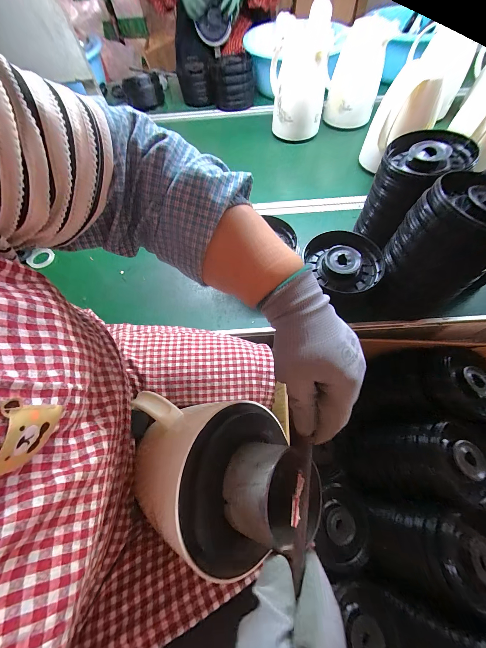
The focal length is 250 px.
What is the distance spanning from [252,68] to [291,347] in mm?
795

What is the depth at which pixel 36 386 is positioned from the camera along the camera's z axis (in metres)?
0.15

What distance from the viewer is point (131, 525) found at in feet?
0.90

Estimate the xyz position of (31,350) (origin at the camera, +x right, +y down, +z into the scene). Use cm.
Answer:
(-13.7, 1.7, 15.9)

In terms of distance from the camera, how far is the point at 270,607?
0.15 m

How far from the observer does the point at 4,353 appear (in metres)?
0.15

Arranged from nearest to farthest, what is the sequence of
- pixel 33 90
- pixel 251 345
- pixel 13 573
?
pixel 13 573 < pixel 33 90 < pixel 251 345

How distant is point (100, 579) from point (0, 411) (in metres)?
0.23

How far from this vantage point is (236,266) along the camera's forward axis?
0.688 feet

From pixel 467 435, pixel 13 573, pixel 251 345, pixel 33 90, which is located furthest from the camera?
pixel 467 435

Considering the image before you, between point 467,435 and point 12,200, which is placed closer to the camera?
point 12,200

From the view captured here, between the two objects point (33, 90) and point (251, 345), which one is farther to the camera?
point (251, 345)

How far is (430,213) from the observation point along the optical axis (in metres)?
0.36

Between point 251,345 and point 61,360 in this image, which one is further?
point 251,345

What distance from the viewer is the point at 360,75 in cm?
72.2

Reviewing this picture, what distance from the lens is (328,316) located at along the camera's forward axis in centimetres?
20.6

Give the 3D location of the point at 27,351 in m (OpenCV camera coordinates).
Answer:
(-0.137, 0.018, 0.156)

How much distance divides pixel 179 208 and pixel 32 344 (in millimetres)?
145

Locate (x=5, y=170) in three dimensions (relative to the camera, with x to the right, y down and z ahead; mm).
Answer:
(-145, -93, 150)

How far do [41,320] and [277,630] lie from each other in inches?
9.63

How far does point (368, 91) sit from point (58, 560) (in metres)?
1.18

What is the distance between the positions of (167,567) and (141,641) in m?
0.05

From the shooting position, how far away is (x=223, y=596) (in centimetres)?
24.0
